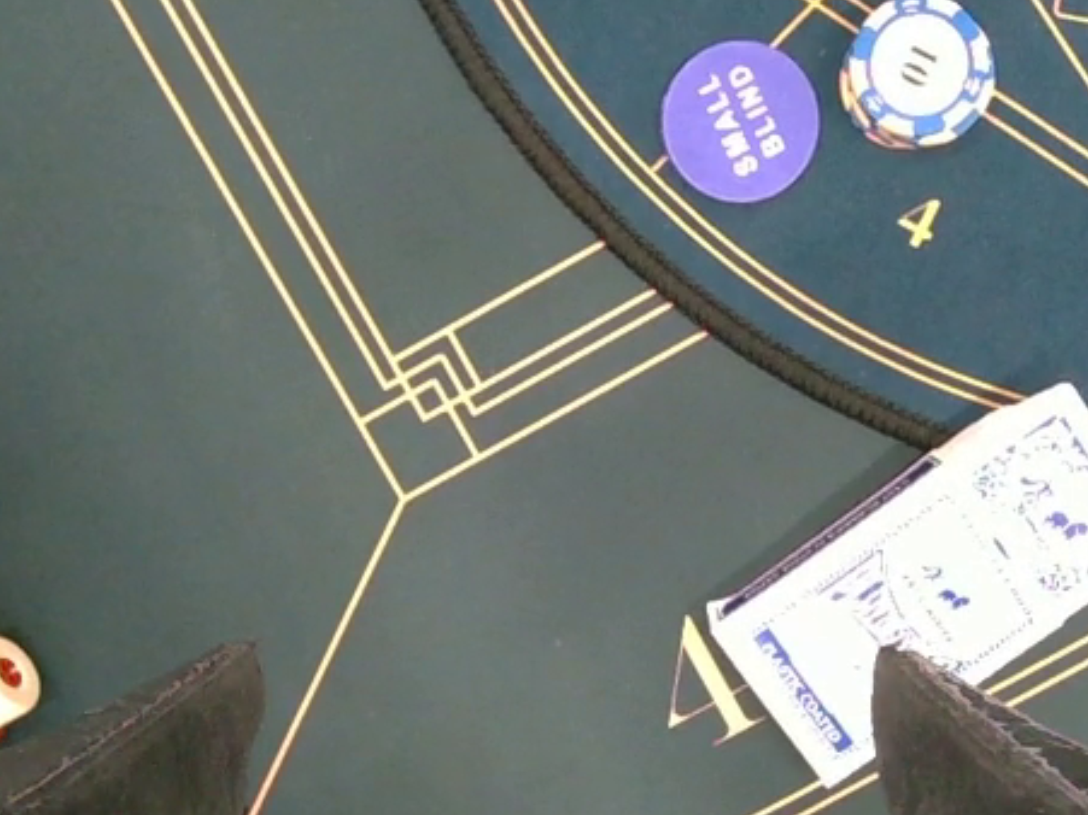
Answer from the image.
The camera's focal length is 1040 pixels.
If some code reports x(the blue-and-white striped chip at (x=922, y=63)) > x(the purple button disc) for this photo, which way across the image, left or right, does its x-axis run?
right
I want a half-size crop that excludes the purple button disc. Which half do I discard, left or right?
right
